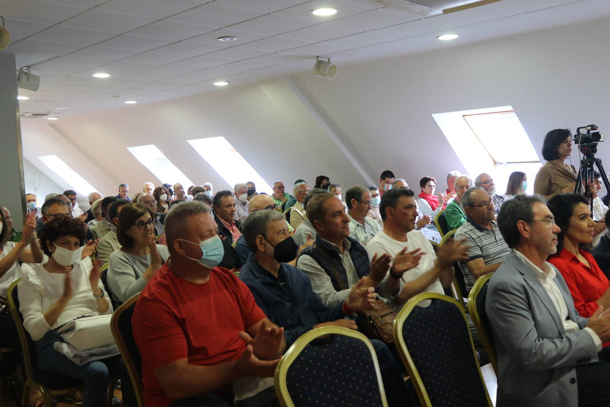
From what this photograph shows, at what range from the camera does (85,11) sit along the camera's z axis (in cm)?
496

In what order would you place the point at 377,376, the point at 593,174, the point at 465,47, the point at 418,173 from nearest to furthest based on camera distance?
the point at 377,376 < the point at 593,174 < the point at 465,47 < the point at 418,173

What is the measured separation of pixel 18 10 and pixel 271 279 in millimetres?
3889

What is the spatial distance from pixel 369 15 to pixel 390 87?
116 inches

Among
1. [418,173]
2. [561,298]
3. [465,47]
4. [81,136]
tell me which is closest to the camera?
[561,298]

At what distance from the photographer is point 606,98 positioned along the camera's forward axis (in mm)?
6652

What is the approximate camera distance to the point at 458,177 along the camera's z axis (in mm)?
6329

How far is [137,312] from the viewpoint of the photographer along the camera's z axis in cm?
188

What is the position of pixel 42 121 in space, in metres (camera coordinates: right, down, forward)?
(-6.62, -2.05, 14.30)

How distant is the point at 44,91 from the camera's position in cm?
955

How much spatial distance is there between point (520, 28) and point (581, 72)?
936 mm

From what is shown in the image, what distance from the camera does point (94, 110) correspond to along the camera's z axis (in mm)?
12697

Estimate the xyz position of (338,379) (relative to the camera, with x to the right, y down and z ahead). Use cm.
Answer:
(11, 55, 177)

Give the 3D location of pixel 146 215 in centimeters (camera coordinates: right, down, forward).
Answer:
(-91, 7, 323)

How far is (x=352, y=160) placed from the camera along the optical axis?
9.82 metres

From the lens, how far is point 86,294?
2972mm

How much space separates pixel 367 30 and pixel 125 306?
468 cm

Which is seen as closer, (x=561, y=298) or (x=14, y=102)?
(x=561, y=298)

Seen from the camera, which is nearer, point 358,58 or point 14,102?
point 14,102

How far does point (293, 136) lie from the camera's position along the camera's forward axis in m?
10.3

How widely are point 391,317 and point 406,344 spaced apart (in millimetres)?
698

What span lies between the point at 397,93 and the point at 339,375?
7091 mm

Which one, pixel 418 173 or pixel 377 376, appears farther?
pixel 418 173
